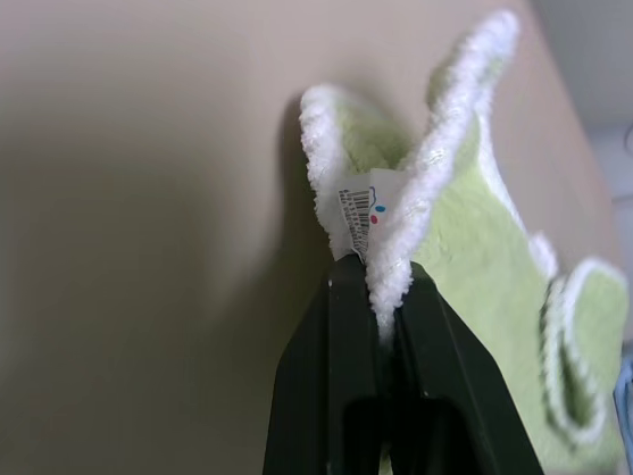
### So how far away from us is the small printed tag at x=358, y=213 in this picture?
about 90 mm

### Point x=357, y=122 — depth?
about 125 mm

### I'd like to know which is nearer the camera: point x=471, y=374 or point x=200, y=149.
point x=471, y=374

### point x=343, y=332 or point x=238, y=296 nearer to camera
point x=343, y=332

